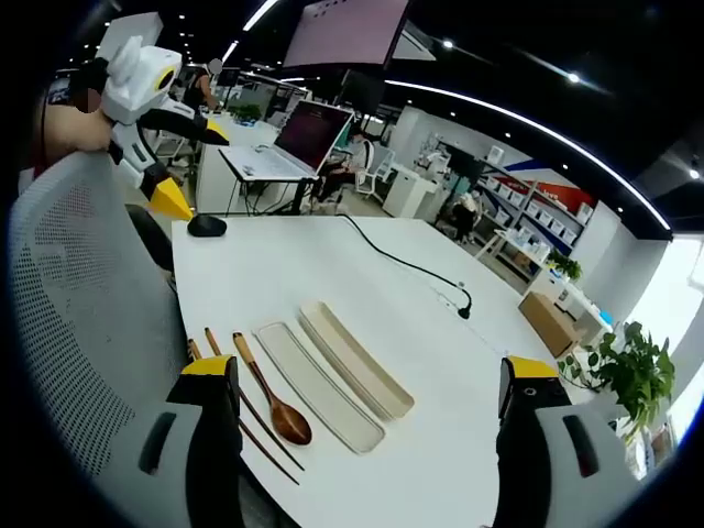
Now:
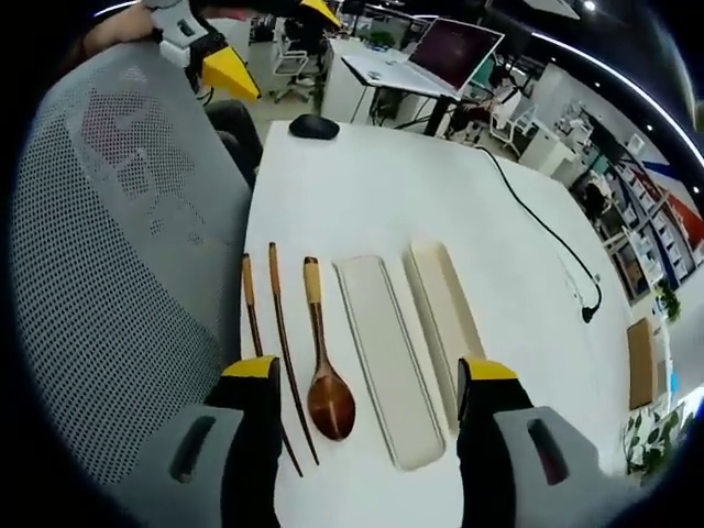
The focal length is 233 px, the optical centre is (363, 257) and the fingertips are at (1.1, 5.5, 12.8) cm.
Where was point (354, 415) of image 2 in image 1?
[309, 426]
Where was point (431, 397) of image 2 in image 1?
[358, 405]
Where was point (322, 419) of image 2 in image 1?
[289, 433]
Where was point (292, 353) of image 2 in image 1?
[249, 398]
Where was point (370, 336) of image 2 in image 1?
[296, 375]
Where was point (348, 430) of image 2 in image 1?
[310, 436]
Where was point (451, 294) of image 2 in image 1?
[341, 336]
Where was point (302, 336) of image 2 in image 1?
[251, 385]
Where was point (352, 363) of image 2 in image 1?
[292, 395]
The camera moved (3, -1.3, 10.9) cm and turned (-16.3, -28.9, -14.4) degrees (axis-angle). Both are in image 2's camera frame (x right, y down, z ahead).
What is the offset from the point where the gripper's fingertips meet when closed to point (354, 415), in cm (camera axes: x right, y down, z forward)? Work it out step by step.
Match in image 1: (309, 426)
Lens distortion: too large to triangulate
Depth by eye ~ 16.7 cm
Right of the camera ~ -0.7 cm
Down from the camera ~ 13.5 cm
From the fingertips = (right, down, depth) - fingertips = (-0.7, 13.5, 16.7) - (1.1, 5.5, 12.8) = (-1.8, 8.0, 3.9) cm
Between the fingers? no
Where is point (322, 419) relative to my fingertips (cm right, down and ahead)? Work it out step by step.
Match in image 1: (289, 433)
Lens distortion: too large to triangulate
Depth by eye ~ 15.4 cm
Right of the camera ~ -3.3 cm
Down from the camera ~ 13.2 cm
From the fingertips = (right, down, depth) - fingertips = (-3.3, 13.2, 15.4) - (1.1, 5.5, 12.8) = (-4.4, 7.7, 2.6) cm
Between the fingers? no
